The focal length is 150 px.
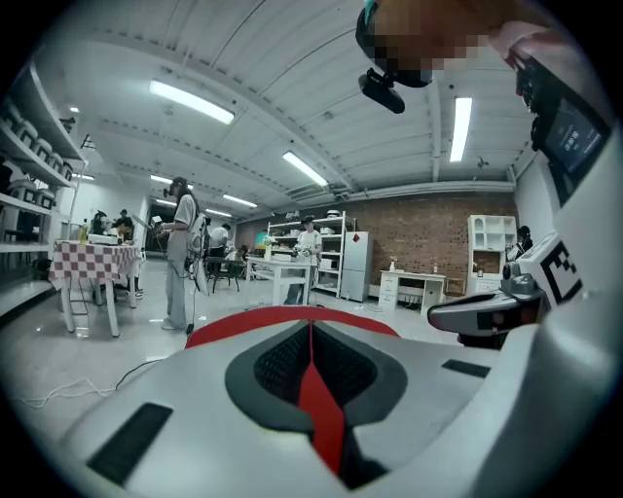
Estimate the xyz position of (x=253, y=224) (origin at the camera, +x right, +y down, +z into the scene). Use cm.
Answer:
(-213.6, -92.7, 540.1)

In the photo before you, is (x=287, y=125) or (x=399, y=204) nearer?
(x=287, y=125)

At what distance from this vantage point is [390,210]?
3.27m

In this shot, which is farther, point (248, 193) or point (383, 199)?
point (248, 193)

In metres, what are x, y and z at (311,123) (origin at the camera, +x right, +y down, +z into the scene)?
(0.023, -1.967, 1.902)

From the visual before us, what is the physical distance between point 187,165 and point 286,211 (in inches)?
132.25

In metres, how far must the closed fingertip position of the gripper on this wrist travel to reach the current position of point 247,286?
2.23

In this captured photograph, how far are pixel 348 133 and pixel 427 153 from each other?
156.4 centimetres

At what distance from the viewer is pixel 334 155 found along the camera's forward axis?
8.725ft

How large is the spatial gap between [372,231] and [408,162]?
5.854 feet

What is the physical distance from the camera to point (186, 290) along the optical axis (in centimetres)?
227.6

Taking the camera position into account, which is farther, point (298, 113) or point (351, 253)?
point (351, 253)

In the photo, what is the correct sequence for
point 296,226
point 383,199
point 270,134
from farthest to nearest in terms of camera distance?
point 296,226 > point 383,199 > point 270,134

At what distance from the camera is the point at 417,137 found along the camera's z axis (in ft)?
5.80

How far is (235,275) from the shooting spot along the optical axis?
308.9 cm

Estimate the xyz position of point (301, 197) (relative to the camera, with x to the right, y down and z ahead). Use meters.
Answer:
(-0.244, -1.490, 4.211)

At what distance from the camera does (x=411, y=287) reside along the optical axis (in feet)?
9.07

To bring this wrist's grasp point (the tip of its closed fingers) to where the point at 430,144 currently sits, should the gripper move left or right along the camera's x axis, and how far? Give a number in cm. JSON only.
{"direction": "right", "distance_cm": 208.6}

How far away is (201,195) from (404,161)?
242.18 inches

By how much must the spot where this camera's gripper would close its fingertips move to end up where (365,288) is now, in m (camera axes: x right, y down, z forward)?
(1.235, 0.838, 2.999)

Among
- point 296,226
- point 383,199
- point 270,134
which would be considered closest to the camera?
point 270,134

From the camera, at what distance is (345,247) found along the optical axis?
328.8 centimetres

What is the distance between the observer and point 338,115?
67.03 inches

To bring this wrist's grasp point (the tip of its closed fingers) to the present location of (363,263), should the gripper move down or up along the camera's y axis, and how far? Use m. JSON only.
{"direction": "down", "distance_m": 0.259}

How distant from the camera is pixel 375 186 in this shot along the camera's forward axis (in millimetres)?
3648

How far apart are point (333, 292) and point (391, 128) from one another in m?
3.71

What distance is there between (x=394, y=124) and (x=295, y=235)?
3446mm
